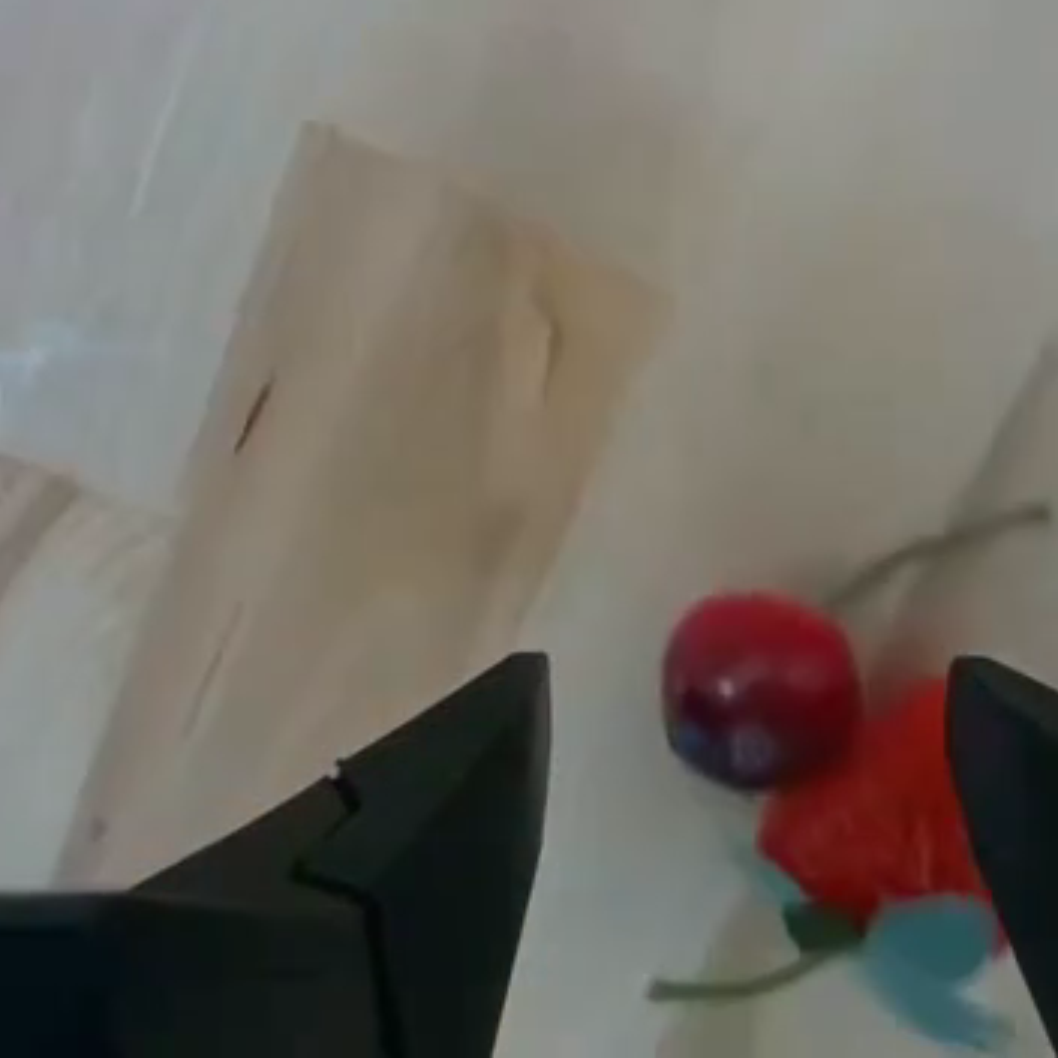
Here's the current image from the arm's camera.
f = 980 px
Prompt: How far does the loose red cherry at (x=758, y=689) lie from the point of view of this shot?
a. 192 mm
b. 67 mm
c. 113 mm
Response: c.

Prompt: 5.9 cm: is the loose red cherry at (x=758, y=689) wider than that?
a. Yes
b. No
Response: b.

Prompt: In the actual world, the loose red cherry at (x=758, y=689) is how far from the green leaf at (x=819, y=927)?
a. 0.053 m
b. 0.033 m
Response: b.

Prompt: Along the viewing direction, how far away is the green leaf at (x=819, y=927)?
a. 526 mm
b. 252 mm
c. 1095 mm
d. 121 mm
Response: d.

